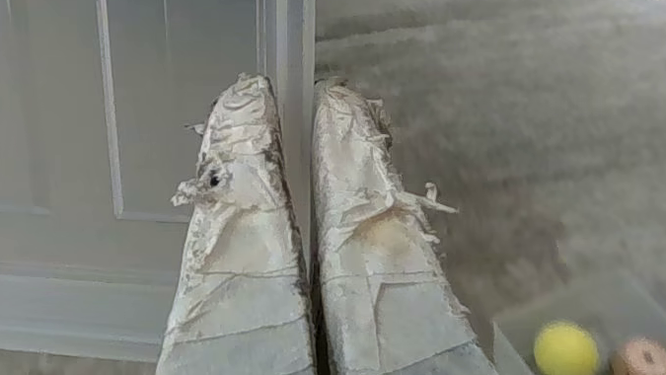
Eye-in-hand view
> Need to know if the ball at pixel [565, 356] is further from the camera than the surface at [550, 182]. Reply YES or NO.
NO
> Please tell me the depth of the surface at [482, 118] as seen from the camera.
Estimated at 108.2cm.
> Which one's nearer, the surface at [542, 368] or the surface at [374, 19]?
The surface at [542, 368] is nearer.
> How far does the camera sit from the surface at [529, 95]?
Looks like 112.5cm.
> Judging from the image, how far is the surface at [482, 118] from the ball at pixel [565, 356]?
It's about 44.8cm.
